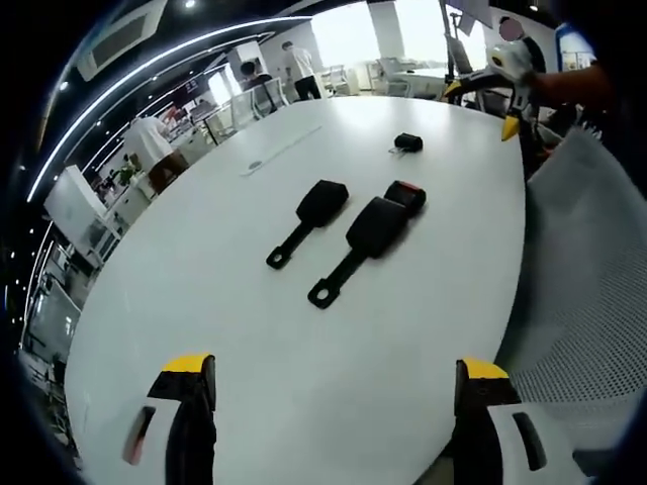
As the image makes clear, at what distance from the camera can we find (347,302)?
0.722 feet

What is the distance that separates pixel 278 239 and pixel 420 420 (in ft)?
0.92

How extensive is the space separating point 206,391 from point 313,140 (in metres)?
0.57

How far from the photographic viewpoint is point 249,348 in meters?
0.21

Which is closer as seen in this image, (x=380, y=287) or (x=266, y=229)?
(x=380, y=287)

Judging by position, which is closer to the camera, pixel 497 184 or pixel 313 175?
pixel 497 184

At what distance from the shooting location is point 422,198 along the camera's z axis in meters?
0.27

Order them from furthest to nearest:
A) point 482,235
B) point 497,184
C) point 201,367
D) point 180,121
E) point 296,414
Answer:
point 180,121 > point 497,184 > point 482,235 > point 296,414 > point 201,367

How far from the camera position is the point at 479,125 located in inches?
17.04

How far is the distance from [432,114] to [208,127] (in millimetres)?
3036

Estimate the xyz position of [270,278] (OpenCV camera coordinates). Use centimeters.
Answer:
(-7.9, 2.6, 26.1)

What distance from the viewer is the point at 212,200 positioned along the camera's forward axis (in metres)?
0.44

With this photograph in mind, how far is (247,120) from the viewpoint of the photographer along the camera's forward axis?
6.438 feet

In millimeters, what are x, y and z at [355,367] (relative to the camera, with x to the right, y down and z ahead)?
(20, 100, 178)

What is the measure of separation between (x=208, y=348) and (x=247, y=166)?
1.533 feet

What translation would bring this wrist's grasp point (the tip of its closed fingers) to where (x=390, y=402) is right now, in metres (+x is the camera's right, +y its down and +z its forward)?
(0.046, 0.067, 0.035)

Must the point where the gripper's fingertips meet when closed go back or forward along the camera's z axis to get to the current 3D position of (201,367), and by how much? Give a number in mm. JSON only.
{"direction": "back", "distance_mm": 37}

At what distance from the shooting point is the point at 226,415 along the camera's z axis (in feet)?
0.53

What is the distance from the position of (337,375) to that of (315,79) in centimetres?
394.6

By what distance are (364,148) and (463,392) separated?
46.2cm

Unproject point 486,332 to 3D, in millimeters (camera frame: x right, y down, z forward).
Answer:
(151, 74, 162)

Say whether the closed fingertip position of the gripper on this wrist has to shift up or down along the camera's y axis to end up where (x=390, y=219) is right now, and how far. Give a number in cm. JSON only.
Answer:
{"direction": "up", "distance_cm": 10.2}

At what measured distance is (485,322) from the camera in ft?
0.55

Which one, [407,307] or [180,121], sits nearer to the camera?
[407,307]

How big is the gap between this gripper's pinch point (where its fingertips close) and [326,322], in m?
0.10

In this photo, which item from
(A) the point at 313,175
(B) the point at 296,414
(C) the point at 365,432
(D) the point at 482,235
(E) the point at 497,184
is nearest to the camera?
(C) the point at 365,432

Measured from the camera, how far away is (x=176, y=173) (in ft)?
6.57
